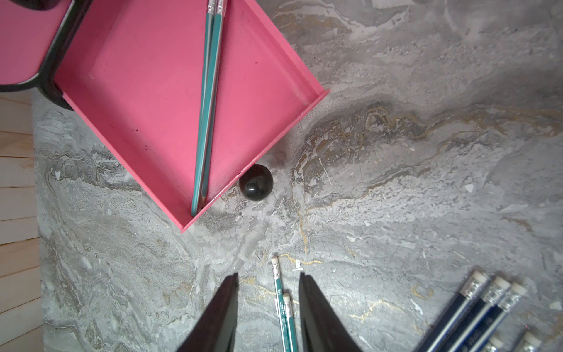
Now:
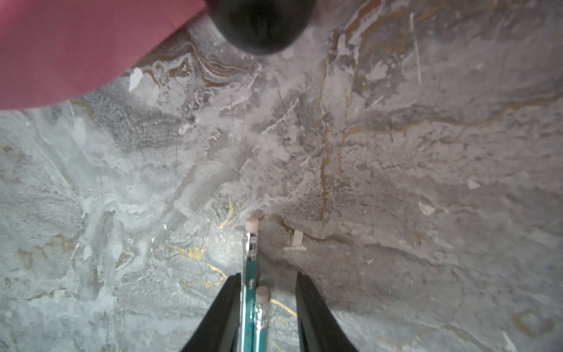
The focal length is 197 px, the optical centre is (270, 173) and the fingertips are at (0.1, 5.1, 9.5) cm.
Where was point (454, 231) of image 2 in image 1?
[367, 248]
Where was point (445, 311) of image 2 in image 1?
[378, 292]
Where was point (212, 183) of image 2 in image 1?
[253, 242]
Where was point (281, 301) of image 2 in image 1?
[297, 300]
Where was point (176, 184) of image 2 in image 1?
[237, 245]
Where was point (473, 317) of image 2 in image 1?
[392, 293]
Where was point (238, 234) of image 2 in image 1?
[269, 266]
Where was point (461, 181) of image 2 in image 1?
[361, 223]
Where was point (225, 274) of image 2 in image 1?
[267, 290]
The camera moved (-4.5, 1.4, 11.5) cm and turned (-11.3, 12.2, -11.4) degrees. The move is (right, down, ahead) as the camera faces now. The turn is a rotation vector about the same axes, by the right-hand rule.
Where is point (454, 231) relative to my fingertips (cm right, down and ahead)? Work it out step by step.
Match in image 1: (367, 248)
Lens distortion: small
Corrected for the turn = (367, 248) rotated by (11.3, -12.2, 11.4) degrees = (305, 214)
Parallax in x = 305 − 454 = -149 px
Pixels from centre = 305 − 270 = 35 px
Depth = (focal length × move right − pixels from centre × move ahead) ÷ parallax = (197 × (-4.5) − 35 × 11.5) ÷ (-149) = (-886.5 − 402.5) ÷ (-149) = -1289 ÷ (-149) = 8.7 cm
Right of the camera ≈ 8.1 cm
Down from the camera ≈ 2.4 cm
Offset = (right, down, depth) − fingertips = (8.1, 2.4, 8.7) − (0.1, 5.1, 9.5) = (8.0, -2.7, -0.8) cm
Would closing now pinch that exact spot? no
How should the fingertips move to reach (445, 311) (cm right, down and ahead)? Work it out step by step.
Match in image 1: (378, 292)
Lens distortion: small
Corrected for the turn = (378, 292) rotated by (11.3, -12.2, 11.4) degrees = (304, 250)
Parallax in x = 304 − 445 = -141 px
Pixels from centre = 304 − 270 = 34 px
Depth = (focal length × move right − pixels from centre × move ahead) ÷ parallax = (197 × (-4.5) − 34 × 11.5) ÷ (-141) = (-886.5 − 391) ÷ (-141) = -1277.5 ÷ (-141) = 9.1 cm
Right of the camera ≈ 8.1 cm
Down from the camera ≈ 6.0 cm
Offset = (right, down, depth) − fingertips = (8.1, 6.0, 9.1) − (0.1, 5.1, 9.5) = (8.0, 0.9, -0.4) cm
Would closing now pinch that exact spot? no
